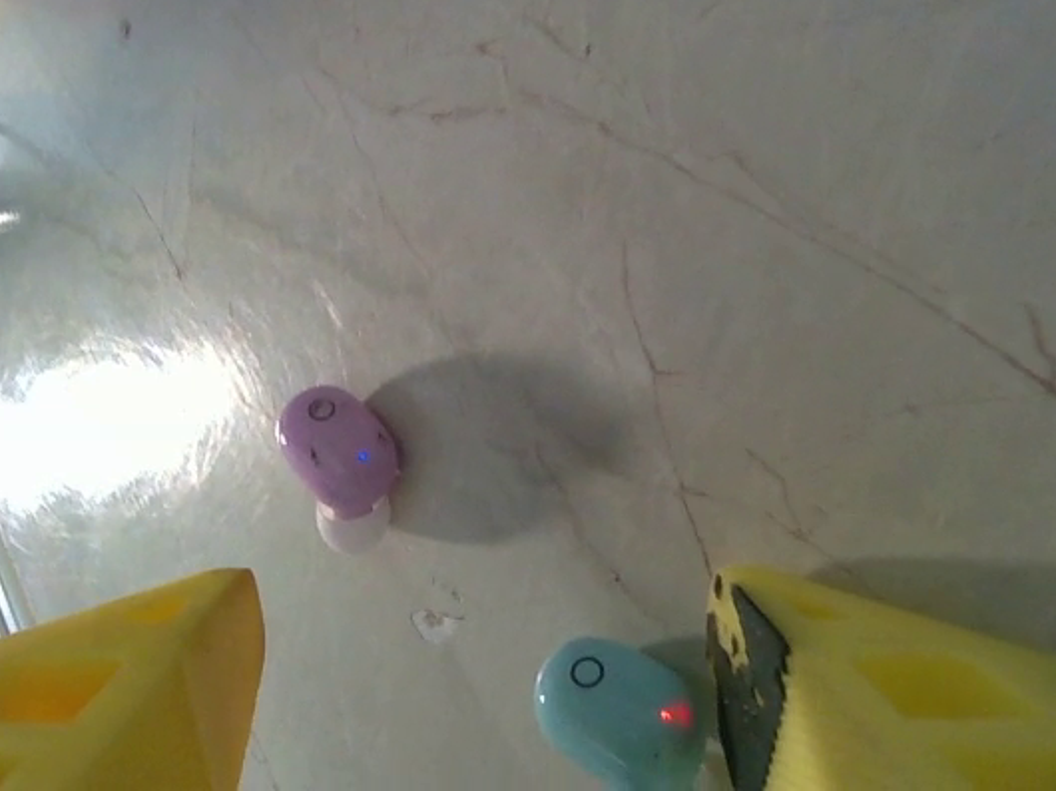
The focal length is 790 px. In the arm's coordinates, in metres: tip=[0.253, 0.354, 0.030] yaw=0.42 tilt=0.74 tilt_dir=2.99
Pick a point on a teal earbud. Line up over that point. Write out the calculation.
Teal earbud: pixel (620, 710)
Spot straight below the gripper: (569, 558)
Gap right in the picture ≈ 0.013 m
Gap up in the picture ≈ -0.011 m
Picture right, in the arm's axes = (cos(yaw), sin(yaw)) = (cos(0.42), sin(0.42)) = (0.913, 0.408)
Picture up, in the arm's axes = (-sin(yaw), cos(yaw)) = (-0.408, 0.913)
Move = gap right · picture right + gap up · picture up = 0.013 · (0.913, 0.408) + (-0.011) · (-0.408, 0.913) = (0.016, -0.005) m
New position = tip + move = (0.253, 0.354) + (0.016, -0.005) = (0.269, 0.349) m
Distance to move = √(0.016² + (-0.005)²) = 0.017 m
Lined up to begin with (within 0.02 m)? 0.017 < 0.02, so yes
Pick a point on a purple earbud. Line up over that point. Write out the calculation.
Purple earbud: pixel (335, 443)
Spot straight below the gripper: (569, 558)
Gap right in the picture ≈ -0.034 m
Gap up in the picture ≈ 0.014 m
Picture right, in the arm's axes = (cos(yaw), sin(yaw)) = (cos(0.42), sin(0.42)) = (0.913, 0.408)
Picture up, in the arm's axes = (-sin(yaw), cos(yaw)) = (-0.408, 0.913)
Move = gap right · picture right + gap up · picture up = -0.034 · (0.913, 0.408) + 0.014 · (-0.408, 0.913) = (-0.037, -0.001) m
New position = tip + move = (0.253, 0.354) + (-0.037, -0.001) = (0.216, 0.353) m
Distance to move = √((-0.037)² + (-0.001)²) = 0.037 m
Lined up to begin with (within 0.02 m)? 0.037 ≥ 0.02, so no
